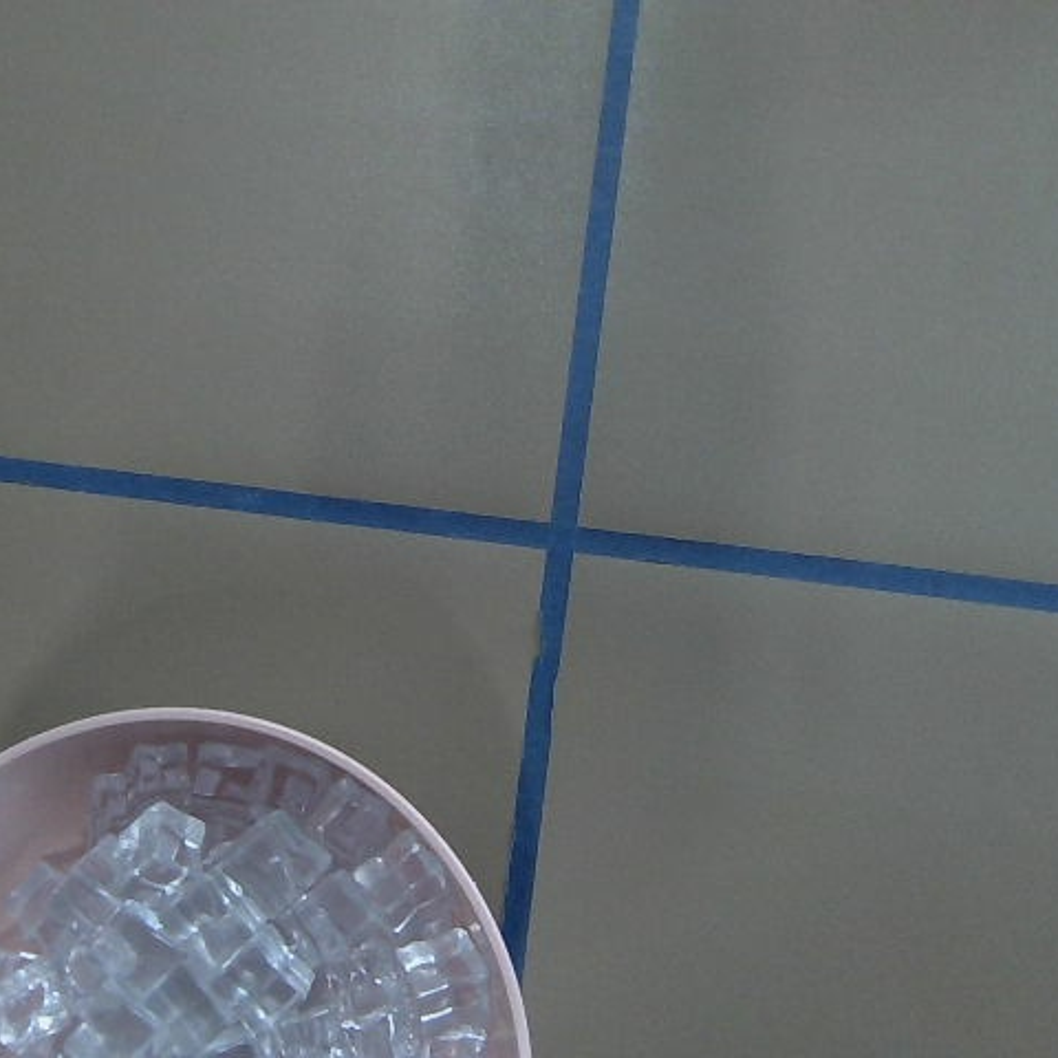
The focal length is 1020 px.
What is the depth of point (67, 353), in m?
0.403
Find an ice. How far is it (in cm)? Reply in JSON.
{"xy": [351, 821], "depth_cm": 32.2}
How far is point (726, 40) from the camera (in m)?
0.401
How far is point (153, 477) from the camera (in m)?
0.396
